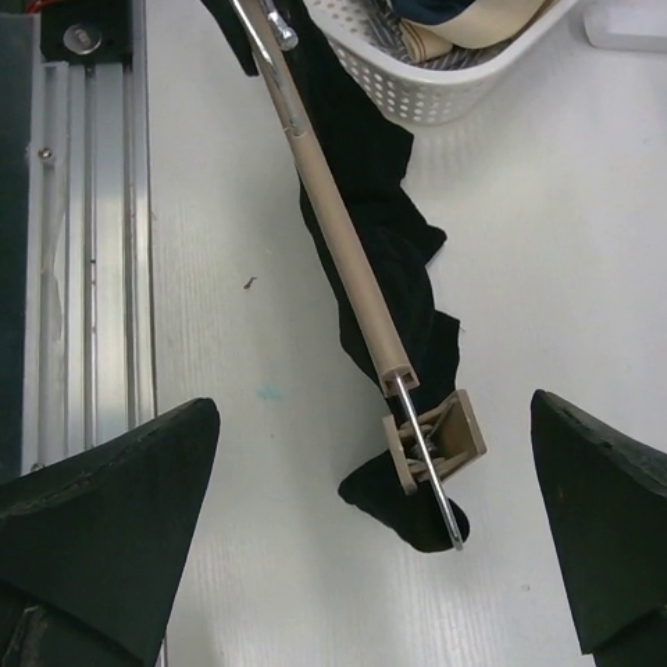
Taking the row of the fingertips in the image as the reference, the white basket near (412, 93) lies above it.
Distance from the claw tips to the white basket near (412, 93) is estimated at 13 in.
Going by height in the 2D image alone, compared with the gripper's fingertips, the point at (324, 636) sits lower.
